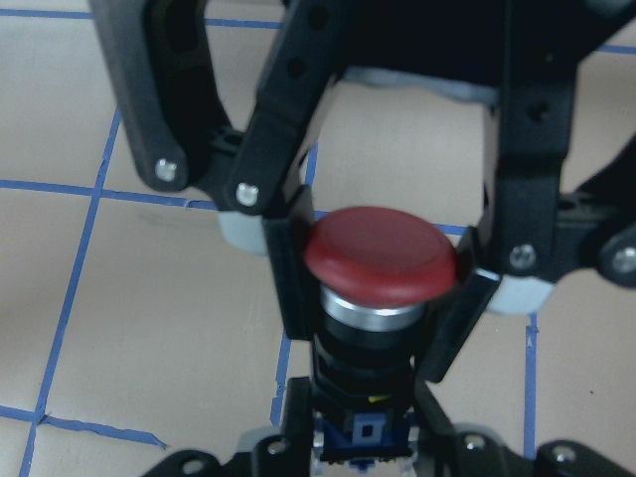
1. Measured from the camera, is the spot at x=182, y=35 farther than the spot at x=96, y=417? Return a boolean.
False
2. What is the depth value of the spot at x=358, y=31?
0.084 metres.
3. Estimate, in the real 3D scene, the distance from the spot at x=612, y=348 to the spot at x=182, y=35.
0.490 metres.
4. What depth would a depth sensor at the camera report for the spot at x=612, y=348?
0.444 metres.
5. what depth is the spot at x=516, y=113 at
0.083 metres.
6. How far back from the lens is the spot at x=566, y=242?
0.097 metres.
